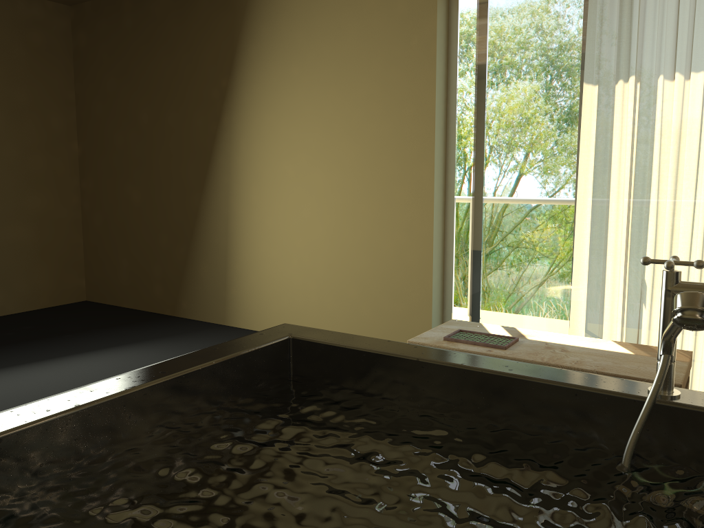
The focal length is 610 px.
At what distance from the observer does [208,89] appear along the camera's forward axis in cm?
460

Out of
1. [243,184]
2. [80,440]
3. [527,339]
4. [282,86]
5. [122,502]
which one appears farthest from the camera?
[243,184]

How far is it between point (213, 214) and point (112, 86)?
157 centimetres

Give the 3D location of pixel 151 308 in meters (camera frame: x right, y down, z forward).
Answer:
(-1.72, 0.46, 5.23)

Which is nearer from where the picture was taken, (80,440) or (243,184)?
(80,440)

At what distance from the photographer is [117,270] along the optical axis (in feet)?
17.8

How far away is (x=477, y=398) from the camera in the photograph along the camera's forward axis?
1.26 metres

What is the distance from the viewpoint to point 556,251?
3.49m

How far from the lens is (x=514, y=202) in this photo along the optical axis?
11.8 feet

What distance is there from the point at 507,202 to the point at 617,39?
1043mm

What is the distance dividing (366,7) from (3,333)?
138 inches

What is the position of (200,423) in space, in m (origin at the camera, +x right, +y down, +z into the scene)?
(-0.31, 0.35, 1.27)

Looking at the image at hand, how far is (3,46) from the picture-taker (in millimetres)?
4962

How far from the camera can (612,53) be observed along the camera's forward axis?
3040 mm

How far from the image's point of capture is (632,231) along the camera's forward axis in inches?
121

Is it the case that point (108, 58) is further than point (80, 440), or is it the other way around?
point (108, 58)

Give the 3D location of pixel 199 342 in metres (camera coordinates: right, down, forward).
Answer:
(-1.07, 0.62, 4.27)

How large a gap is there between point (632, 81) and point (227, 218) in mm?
2900

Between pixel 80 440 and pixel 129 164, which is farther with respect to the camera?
pixel 129 164

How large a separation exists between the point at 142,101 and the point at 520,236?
3280 millimetres

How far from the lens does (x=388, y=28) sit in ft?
12.3

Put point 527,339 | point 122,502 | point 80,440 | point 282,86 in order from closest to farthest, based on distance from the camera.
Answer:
1. point 122,502
2. point 80,440
3. point 527,339
4. point 282,86

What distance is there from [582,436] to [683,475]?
174 millimetres
